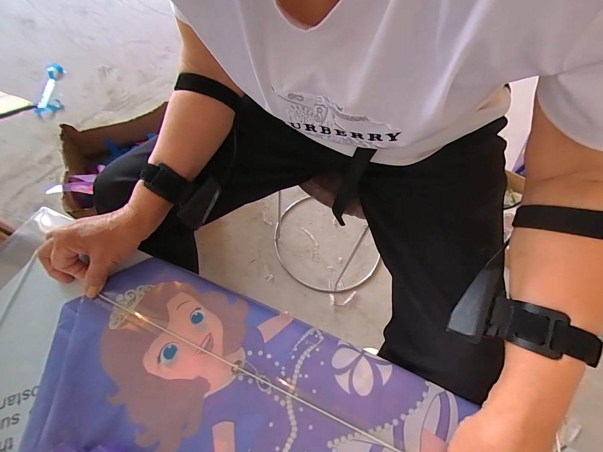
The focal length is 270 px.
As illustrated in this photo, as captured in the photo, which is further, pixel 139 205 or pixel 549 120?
pixel 139 205

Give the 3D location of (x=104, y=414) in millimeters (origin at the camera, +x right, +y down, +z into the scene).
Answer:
(-193, 185, 264)

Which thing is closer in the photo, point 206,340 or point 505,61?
point 505,61

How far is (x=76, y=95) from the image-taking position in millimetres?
1083

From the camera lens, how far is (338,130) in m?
0.25

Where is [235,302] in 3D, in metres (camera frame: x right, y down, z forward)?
(-0.080, 0.094, 0.330)

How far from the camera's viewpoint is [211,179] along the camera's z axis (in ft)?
1.18

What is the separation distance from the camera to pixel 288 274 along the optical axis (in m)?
0.83

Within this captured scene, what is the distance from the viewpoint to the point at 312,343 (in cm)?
31.0

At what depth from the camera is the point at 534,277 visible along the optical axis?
0.720 feet

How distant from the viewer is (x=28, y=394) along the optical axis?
27.5cm

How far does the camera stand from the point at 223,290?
34.4 cm

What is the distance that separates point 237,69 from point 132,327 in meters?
0.30

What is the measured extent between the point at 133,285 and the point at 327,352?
0.25 metres

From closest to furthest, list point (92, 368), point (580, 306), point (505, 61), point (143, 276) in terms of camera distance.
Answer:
point (505, 61) < point (580, 306) < point (92, 368) < point (143, 276)

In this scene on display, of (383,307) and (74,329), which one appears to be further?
(383,307)

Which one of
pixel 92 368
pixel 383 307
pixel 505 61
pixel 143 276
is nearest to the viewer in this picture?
pixel 505 61

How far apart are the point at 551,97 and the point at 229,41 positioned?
0.26m

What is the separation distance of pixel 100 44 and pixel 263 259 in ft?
4.40

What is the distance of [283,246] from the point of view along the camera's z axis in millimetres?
862

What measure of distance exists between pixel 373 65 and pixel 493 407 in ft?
0.91

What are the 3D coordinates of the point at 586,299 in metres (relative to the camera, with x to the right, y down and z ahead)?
(0.207, 0.053, 0.195)

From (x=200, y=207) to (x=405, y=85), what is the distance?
274 millimetres
